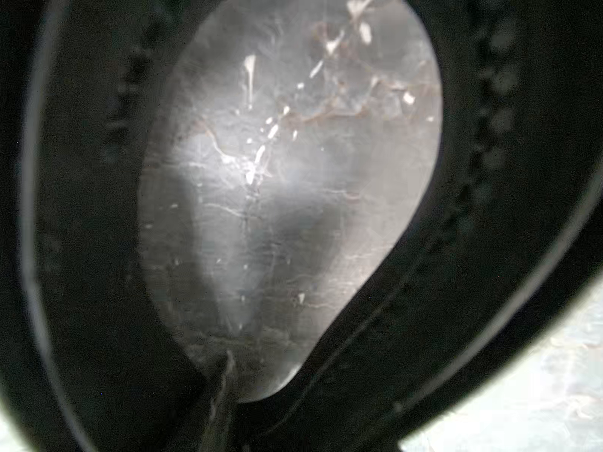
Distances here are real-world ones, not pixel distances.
Q: Measure how far the spot at (290, 181) and the spot at (424, 72) are from each other. Tell me briefly.
A: Around 4.8 centimeters.
Q: Could you estimate how far the spot at (162, 158) is from the camera? Tell me briefly.
A: Roughly 6.6 centimeters from the viewpoint.
Q: What is the direct line distance between the spot at (162, 158) and the spot at (348, 298)? Answer in a sentence.
A: It comes to 7.3 centimeters.
Q: How far is the spot at (317, 261) away from the spot at (412, 144)? Tell me briefly.
A: Approximately 4.5 centimeters.
Q: Say which is more distant from the camera: the spot at (296, 43) or the spot at (317, 261). Answer in a sentence.
A: That would be the spot at (317, 261).
Q: Depth estimate for the spot at (290, 181), please. Answer in a sentence.
A: It's about 7.5 centimeters away.
Q: Where along the depth axis is the spot at (424, 72), counting from the camera? Answer in a sentence.
A: It's 7.4 centimeters away.
